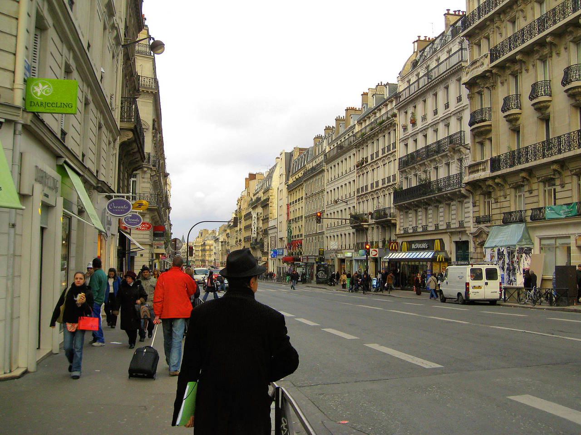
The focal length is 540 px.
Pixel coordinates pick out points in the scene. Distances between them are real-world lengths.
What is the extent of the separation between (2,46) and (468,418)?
323 inches

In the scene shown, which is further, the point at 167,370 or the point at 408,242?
the point at 408,242

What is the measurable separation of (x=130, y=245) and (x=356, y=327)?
22093 millimetres

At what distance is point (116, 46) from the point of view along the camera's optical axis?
71.8 ft

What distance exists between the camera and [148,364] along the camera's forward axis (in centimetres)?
810

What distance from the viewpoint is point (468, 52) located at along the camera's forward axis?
40719 millimetres

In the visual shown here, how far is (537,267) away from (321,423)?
28431 millimetres

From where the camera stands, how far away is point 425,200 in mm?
45000

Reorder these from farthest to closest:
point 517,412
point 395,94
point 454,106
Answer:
point 395,94, point 454,106, point 517,412

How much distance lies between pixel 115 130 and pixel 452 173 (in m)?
27.8

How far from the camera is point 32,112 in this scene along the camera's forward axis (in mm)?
8648

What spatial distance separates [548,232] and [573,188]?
9.95 ft

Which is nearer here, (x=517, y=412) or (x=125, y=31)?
(x=517, y=412)

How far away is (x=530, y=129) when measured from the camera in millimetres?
32312

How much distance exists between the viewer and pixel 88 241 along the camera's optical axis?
15.9 meters

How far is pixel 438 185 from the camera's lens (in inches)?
1702

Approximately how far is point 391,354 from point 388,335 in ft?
10.1

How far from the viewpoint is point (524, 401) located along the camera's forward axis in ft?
21.6

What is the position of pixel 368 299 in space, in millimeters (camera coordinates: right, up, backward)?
(4743, -4992, -33156)

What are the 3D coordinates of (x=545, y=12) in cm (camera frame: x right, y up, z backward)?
(1462, 1176, -3122)

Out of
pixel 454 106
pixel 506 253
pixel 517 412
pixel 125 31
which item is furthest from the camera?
pixel 454 106

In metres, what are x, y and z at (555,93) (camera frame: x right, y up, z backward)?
(14.75, 6.91, -30.31)

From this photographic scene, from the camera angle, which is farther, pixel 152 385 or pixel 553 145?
pixel 553 145
